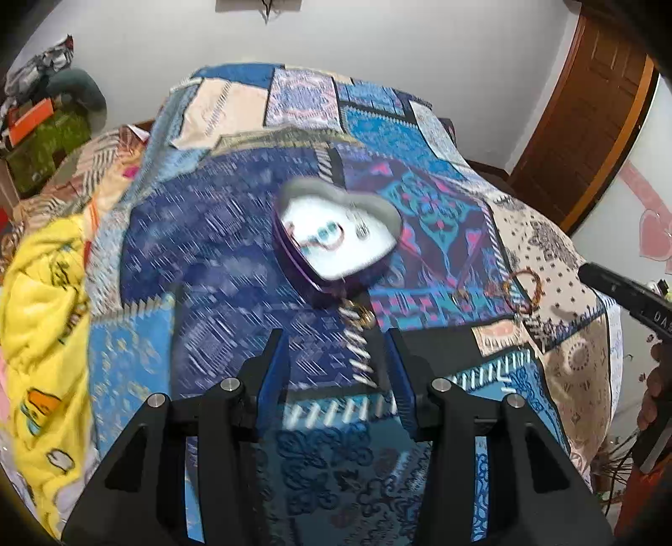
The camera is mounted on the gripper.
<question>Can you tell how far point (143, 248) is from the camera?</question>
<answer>About 6.6 inches</answer>
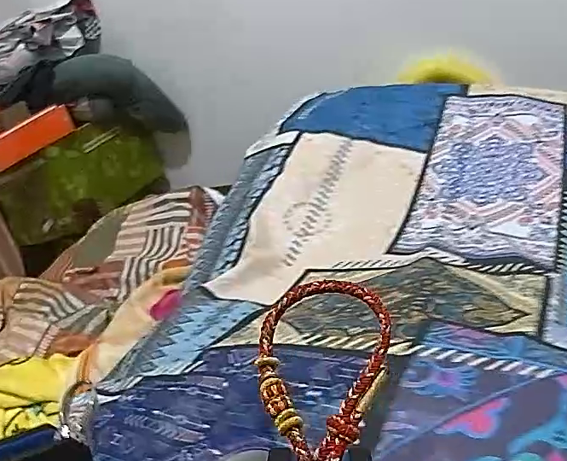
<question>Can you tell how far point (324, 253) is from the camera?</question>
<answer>About 21.7 inches</answer>
